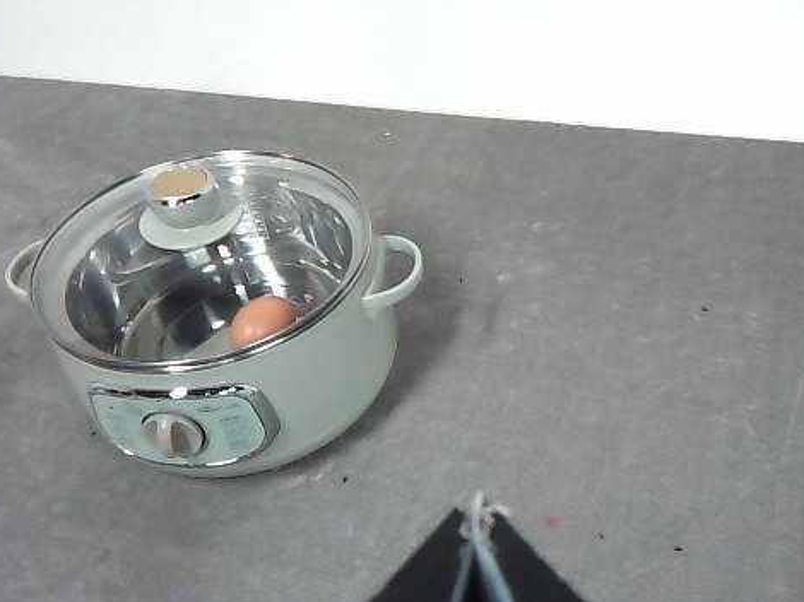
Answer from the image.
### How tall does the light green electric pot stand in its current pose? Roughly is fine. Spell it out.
Eighteen centimetres

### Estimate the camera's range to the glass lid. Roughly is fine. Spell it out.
Sixty-one centimetres

